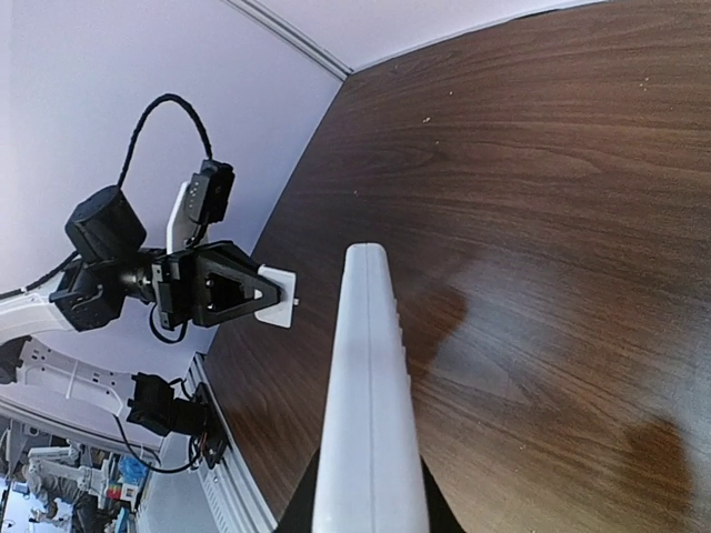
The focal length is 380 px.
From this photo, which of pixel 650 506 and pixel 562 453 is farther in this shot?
pixel 562 453

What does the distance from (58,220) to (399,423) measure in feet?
2.543

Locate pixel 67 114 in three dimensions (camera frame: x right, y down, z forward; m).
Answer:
(-0.559, -0.284, 0.526)

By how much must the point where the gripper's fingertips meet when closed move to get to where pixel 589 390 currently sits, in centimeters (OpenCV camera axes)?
(14.5, 2.6, 11.0)

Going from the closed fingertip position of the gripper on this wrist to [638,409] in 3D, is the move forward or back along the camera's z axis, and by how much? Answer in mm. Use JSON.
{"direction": "forward", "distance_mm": 80}

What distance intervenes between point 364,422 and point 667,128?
31.2 cm

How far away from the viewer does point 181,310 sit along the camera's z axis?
0.302 metres

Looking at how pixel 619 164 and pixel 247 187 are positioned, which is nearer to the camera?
pixel 619 164

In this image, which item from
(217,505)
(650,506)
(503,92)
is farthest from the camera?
(217,505)

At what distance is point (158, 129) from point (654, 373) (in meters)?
0.803

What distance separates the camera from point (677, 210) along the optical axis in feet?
0.632

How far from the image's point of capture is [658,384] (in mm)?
168

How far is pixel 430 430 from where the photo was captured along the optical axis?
11.08 inches

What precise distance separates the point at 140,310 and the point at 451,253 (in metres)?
0.651

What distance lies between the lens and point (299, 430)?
403 mm

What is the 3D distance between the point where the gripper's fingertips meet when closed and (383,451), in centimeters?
4.6

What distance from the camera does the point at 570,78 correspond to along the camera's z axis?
303mm

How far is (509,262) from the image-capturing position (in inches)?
11.43

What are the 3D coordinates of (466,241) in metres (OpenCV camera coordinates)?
(0.096, -0.021, 0.334)

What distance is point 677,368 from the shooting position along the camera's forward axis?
0.534 ft

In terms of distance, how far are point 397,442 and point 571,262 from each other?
24.4 centimetres

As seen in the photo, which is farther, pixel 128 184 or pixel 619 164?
pixel 128 184

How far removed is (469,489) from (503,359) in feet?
0.330

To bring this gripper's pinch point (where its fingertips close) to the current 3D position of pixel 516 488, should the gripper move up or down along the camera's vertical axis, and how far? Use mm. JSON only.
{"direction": "down", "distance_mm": 96}

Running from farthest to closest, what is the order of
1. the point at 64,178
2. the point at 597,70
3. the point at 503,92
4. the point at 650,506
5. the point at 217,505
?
1. the point at 64,178
2. the point at 217,505
3. the point at 503,92
4. the point at 597,70
5. the point at 650,506

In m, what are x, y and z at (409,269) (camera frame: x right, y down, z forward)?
(0.049, 0.005, 0.376)

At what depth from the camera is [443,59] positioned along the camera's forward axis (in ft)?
1.618
